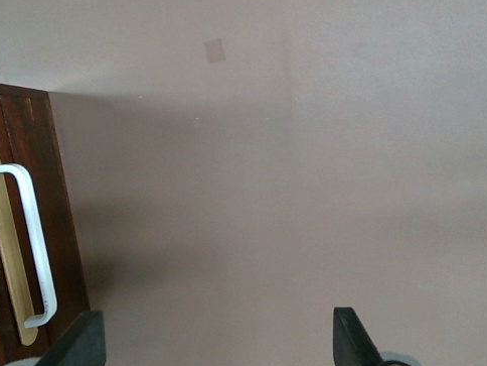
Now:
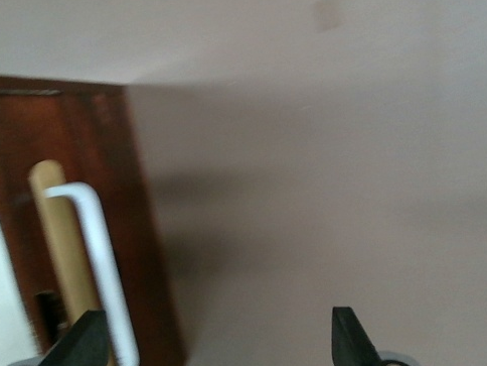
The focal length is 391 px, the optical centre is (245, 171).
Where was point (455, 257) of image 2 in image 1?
[303, 231]
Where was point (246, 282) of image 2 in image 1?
[147, 257]
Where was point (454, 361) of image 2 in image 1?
[303, 309]
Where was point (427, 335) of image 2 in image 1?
[285, 291]
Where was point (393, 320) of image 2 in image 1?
[261, 281]
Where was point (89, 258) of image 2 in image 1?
[21, 224]
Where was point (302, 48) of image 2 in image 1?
[195, 74]
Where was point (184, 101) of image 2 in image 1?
[100, 108]
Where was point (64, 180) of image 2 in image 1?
[1, 163]
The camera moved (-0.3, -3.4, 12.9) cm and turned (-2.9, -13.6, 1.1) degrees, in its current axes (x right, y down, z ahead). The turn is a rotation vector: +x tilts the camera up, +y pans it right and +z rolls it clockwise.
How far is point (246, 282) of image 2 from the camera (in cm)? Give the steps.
Match in image 1: (147, 257)
Lens distortion: small
Corrected for the turn = (147, 257) rotated by (2.9, 13.6, -1.1) degrees = (244, 235)
Shift in y = 235 - 282 = -47 px
Pixels from centre = 235 - 171 = 64 px
Depth = (focal length × move down - pixels from centre × move ahead) / shift = (391 × (-3.4) - 64 × 12.9) / (-47) = (-1329.4 - 825.6) / (-47) = -2155 / (-47) = 45.9 cm
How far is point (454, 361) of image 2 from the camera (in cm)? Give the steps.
Match in image 1: (303, 309)
Lens distortion: small
Corrected for the turn = (303, 309) rotated by (2.9, 13.6, -1.1) degrees = (404, 293)
Shift in y = 293 - 361 = -68 px
Pixels from centre = 293 - 171 = 122 px
Depth = (focal length × move down - pixels from centre × move ahead) / shift = (391 × (-3.4) - 122 × 12.9) / (-68) = (-1329.4 - 1573.8) / (-68) = -2903.2 / (-68) = 42.7 cm
